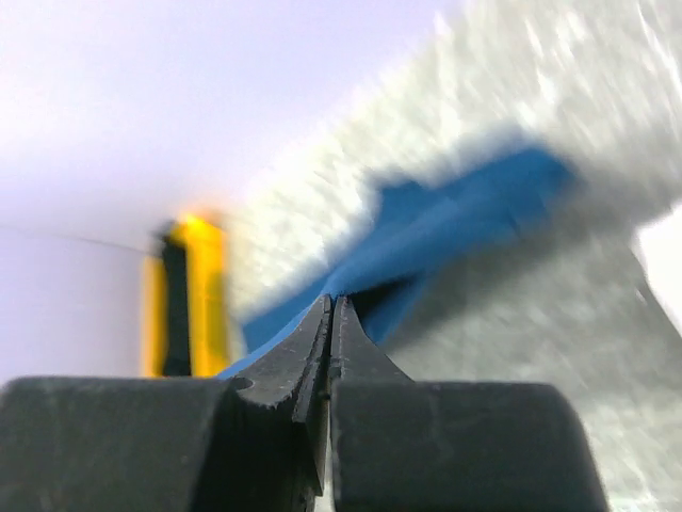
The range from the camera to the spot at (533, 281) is 16.0 inches.
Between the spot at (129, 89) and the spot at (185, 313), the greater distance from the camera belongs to the spot at (185, 313).
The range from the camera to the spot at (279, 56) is 22.6 inches.
